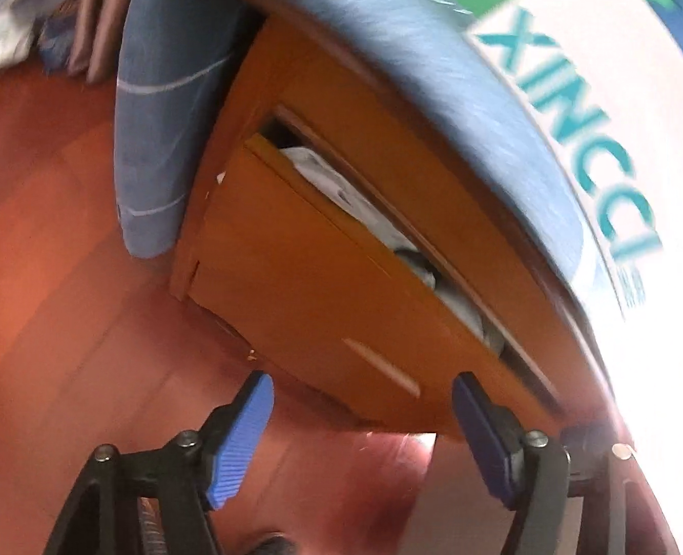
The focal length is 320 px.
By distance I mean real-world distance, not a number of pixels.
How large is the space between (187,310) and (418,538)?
52.2cm

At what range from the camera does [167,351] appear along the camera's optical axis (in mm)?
392

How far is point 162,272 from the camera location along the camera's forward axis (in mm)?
424

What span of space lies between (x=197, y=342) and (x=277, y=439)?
0.636 ft

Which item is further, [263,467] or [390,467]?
[390,467]

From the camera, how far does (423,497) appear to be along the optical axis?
43.5 centimetres

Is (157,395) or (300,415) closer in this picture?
(157,395)

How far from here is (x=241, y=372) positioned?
1.457 ft

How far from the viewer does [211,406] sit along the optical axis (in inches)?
15.80

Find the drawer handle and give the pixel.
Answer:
(391, 372)

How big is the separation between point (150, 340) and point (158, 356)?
0.086 ft

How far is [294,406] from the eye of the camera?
1.560 ft

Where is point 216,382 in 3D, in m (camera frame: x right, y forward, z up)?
(-0.184, 0.418, -0.151)

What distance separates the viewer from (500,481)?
6.7 centimetres

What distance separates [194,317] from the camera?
432 mm

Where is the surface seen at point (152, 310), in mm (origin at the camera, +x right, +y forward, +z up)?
(-276, 398, -45)

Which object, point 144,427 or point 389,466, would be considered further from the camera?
point 389,466

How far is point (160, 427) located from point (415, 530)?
437 mm
